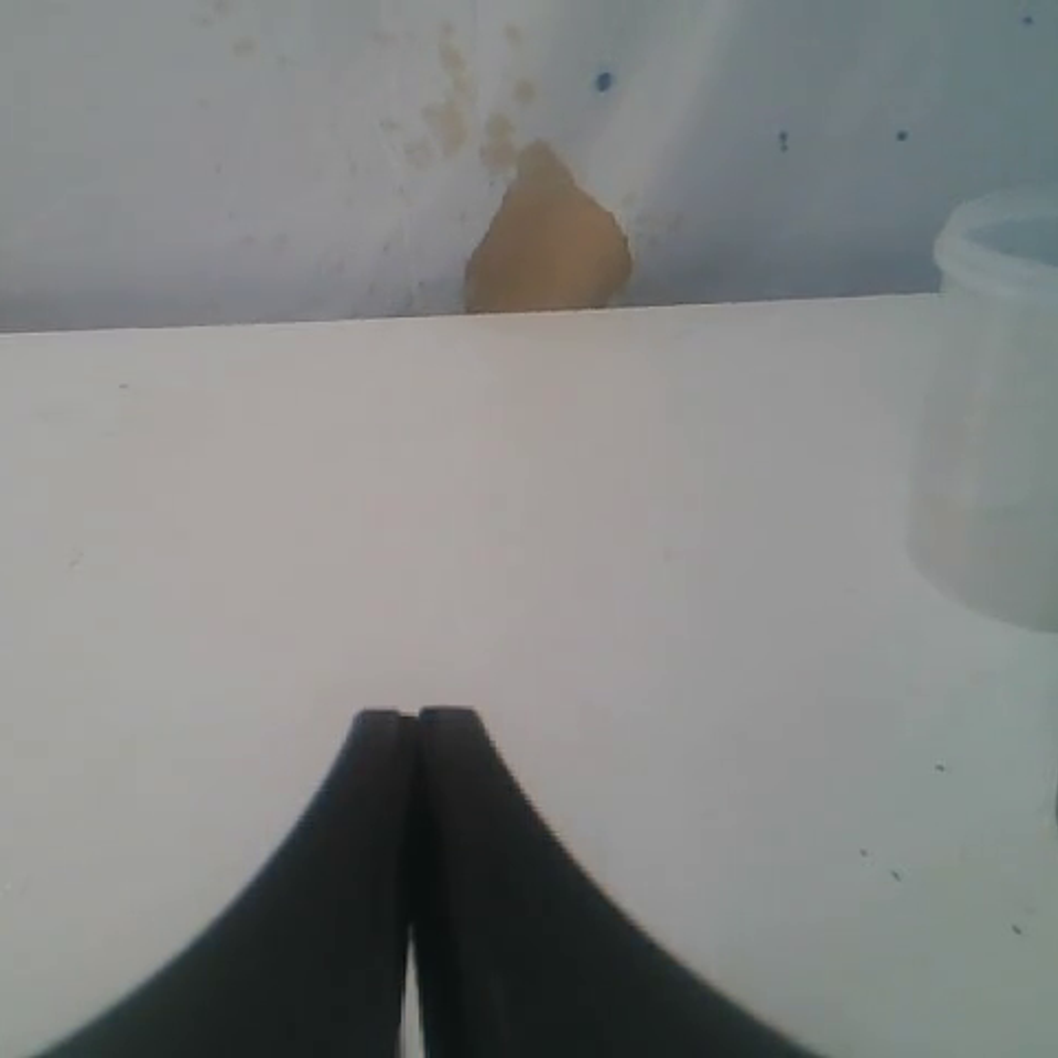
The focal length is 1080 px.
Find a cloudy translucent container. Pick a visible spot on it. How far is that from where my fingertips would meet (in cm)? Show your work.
Where the fingertips would meet: at (412, 770), depth ≈ 12.0 cm
Cloudy translucent container: at (1001, 490), depth ≈ 38.2 cm
Ahead = object depth - fingertip depth = 38.2 - 12.0 = 26.2 cm
Right of the fingertips ≈ 20.9 cm
Down from the fingertips ≈ -2.9 cm
Distance = sqrt(ahead^2 + right^2 + down^2) = sqrt(26.2^2 + 20.9^2 + (-2.9)^2) = 33.6 cm
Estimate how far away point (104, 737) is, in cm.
37.6
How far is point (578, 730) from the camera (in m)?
0.37
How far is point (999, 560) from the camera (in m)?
0.40
